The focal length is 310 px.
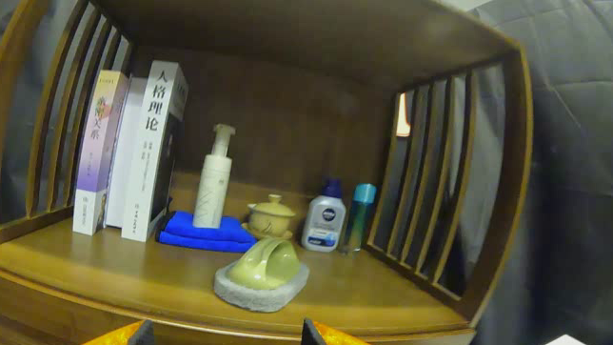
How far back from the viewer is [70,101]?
1.020ft

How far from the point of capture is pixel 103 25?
34.6 cm

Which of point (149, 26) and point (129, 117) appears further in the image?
point (149, 26)

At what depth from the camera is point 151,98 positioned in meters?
0.345

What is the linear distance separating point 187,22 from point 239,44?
109 mm

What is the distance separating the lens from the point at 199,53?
1.753 feet

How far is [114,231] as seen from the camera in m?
0.351

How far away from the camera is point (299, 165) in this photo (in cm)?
58.6

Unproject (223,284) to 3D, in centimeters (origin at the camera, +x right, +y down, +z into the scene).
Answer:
(-7.0, 11.3, 25.0)

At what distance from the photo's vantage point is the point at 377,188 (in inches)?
24.36

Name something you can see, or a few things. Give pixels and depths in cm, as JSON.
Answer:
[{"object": "pale green handled scrub sponge", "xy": [262, 274], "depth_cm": 25.7}]

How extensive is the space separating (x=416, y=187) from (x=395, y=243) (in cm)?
11.5

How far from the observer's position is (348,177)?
24.03 inches

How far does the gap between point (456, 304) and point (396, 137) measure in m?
0.379

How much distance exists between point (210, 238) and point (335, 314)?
20.3cm

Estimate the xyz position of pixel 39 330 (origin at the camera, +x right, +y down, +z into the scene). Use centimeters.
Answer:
(-22.6, 15.6, 16.1)

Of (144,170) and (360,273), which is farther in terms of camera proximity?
(360,273)
